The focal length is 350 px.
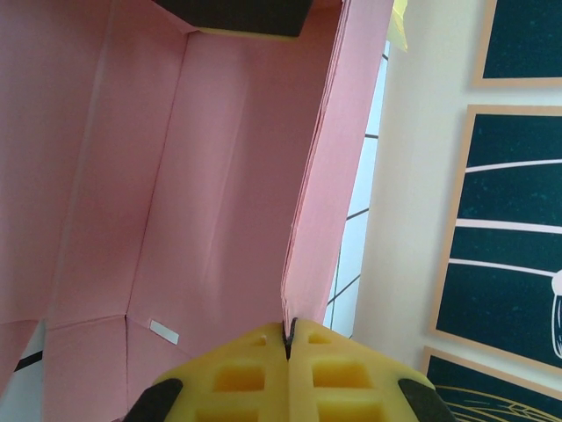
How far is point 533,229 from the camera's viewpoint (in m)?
0.43

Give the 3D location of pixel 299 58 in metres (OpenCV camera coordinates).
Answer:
(0.007, -0.058, 0.129)

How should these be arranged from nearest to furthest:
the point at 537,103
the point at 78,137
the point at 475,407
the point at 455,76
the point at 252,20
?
the point at 252,20 < the point at 78,137 < the point at 537,103 < the point at 455,76 < the point at 475,407

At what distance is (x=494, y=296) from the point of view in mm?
463

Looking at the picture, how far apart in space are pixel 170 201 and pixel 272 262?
0.193 ft

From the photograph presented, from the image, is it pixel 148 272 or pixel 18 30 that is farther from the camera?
pixel 148 272

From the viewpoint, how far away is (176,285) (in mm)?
157

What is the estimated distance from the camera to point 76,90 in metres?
0.12

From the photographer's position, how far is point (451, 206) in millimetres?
473

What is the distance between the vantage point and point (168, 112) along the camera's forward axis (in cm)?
15.8

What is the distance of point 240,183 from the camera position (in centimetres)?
14.4

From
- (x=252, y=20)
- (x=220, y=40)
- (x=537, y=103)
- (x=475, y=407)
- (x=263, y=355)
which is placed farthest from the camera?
(x=475, y=407)

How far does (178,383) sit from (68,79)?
0.355ft

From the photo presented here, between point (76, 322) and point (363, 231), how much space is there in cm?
40.0

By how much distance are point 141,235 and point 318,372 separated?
0.399ft

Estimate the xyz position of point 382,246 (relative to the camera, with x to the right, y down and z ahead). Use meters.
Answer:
(0.154, 0.048, 0.526)

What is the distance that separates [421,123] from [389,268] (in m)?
0.22

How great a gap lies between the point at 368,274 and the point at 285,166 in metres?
0.44

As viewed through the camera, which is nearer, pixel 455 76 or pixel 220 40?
pixel 220 40

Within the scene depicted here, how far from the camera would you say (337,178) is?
0.340ft

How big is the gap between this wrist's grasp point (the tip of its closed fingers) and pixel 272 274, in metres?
0.04

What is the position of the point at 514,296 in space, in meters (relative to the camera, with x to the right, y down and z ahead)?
(0.307, 0.108, 0.452)

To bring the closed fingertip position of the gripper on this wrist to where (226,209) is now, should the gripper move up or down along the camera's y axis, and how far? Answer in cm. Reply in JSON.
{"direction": "up", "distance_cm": 3.7}

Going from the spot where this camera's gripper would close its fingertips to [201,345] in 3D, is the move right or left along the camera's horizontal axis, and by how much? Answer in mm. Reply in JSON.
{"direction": "left", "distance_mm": 36}

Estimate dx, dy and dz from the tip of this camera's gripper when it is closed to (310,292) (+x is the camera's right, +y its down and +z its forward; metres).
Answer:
(0.006, -0.012, 0.006)

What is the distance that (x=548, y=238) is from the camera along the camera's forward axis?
16.69 inches

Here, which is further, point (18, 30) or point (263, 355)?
point (18, 30)
